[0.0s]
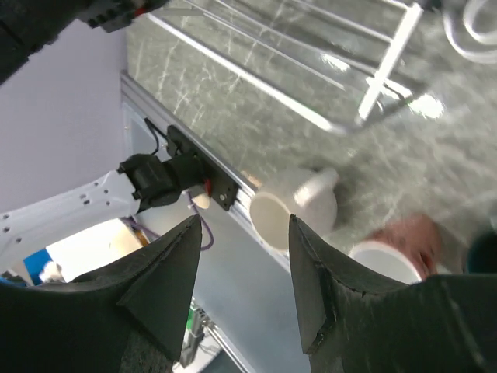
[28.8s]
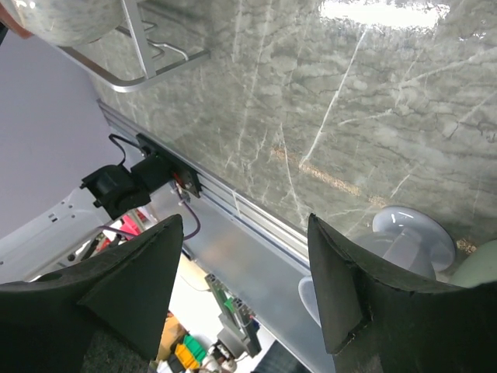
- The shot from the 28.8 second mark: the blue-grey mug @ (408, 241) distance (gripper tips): 0.10 metres.
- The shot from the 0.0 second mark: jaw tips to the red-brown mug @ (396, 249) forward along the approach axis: 0.04 metres.
